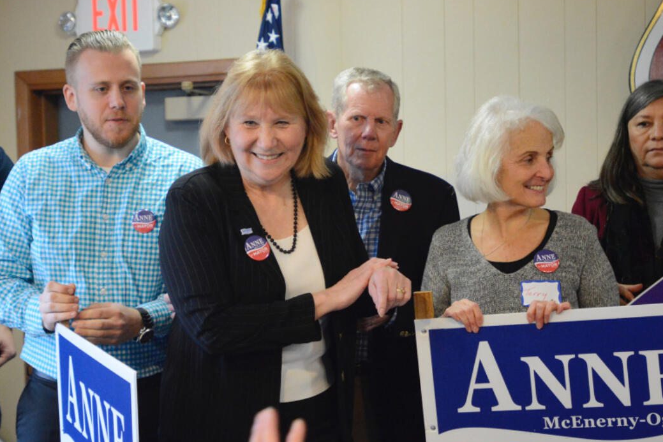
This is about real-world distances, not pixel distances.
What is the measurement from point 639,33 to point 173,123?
8.08ft

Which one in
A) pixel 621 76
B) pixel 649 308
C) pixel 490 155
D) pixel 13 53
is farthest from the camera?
pixel 13 53

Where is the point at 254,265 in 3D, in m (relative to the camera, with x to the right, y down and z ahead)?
(-0.18, 0.10, 1.53)

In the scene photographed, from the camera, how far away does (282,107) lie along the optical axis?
156 centimetres

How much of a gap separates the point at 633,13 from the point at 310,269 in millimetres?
2345

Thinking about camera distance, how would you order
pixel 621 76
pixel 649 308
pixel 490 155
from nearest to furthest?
pixel 649 308 → pixel 490 155 → pixel 621 76

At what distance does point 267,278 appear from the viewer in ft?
5.01

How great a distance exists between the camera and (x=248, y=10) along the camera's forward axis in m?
3.56

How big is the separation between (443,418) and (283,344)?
16.1 inches

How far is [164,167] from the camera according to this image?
1948 millimetres

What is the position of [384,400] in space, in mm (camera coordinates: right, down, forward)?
(156, 532, 2003)

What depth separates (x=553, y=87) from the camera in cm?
324

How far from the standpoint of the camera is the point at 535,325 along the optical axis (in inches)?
59.7

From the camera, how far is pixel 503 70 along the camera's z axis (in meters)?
3.28

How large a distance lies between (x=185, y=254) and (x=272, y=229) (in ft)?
0.74

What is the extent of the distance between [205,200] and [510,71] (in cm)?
219

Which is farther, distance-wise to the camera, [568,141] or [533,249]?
[568,141]

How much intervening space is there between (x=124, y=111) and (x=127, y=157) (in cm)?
13

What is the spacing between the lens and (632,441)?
150 centimetres

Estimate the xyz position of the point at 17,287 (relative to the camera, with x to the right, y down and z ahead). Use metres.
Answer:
(-0.85, 0.18, 1.80)

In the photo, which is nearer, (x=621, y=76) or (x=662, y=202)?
(x=662, y=202)

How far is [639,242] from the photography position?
7.24ft

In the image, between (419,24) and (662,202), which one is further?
(419,24)
